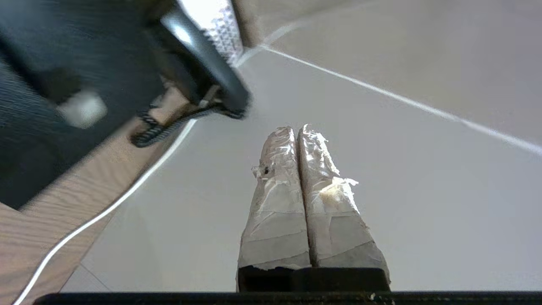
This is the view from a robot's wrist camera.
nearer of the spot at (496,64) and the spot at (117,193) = spot at (496,64)
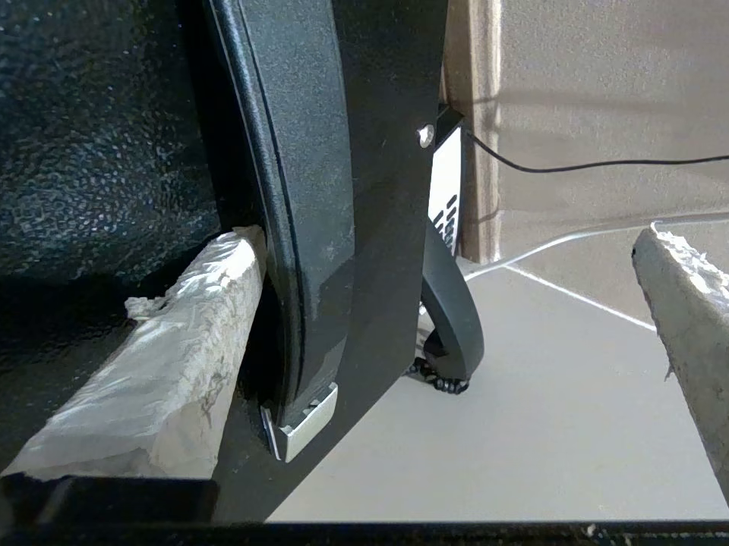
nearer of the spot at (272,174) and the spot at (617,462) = spot at (272,174)
